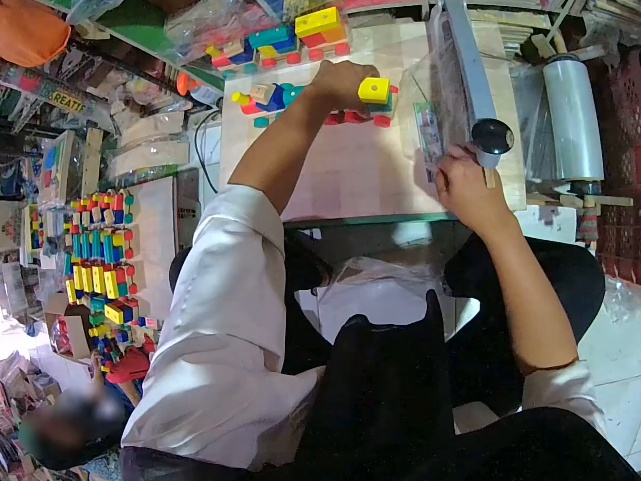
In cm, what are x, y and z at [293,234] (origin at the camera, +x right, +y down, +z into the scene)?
(-8.0, -1.9, 94.3)

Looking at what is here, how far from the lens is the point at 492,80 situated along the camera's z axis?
0.465 m

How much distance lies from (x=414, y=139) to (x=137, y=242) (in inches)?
33.23

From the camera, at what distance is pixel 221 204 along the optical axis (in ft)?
0.929

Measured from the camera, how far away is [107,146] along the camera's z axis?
3.494 feet

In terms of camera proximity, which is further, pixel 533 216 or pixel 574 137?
pixel 533 216

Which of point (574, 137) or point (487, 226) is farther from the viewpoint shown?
point (574, 137)

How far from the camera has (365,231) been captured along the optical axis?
887 millimetres

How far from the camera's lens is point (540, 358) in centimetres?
28.4

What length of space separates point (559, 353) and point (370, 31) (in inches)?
25.97

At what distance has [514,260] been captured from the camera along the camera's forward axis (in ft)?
1.033

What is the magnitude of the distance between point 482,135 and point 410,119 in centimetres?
25.1

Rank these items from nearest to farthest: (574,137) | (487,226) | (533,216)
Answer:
(487,226), (574,137), (533,216)

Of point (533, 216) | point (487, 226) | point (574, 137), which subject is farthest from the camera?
point (533, 216)

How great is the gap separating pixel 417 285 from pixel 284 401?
702 millimetres

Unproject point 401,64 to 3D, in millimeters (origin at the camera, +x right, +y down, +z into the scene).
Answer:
(143, -347, 541)

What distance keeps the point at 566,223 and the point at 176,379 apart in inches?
37.14

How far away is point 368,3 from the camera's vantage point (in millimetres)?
494

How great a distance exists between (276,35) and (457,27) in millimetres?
337

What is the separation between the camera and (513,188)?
1.544ft

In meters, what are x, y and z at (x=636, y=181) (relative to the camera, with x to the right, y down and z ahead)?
(0.728, -0.161, 0.460)

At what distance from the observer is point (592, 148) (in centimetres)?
46.3
